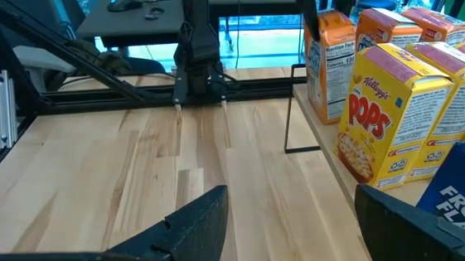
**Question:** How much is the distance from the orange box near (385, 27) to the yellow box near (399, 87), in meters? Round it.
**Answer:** About 0.14 meters.

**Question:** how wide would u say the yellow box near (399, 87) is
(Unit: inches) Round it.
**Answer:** About 3 inches.

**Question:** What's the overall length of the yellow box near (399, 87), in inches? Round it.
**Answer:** About 5 inches.

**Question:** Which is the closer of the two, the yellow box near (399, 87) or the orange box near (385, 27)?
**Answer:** The yellow box.

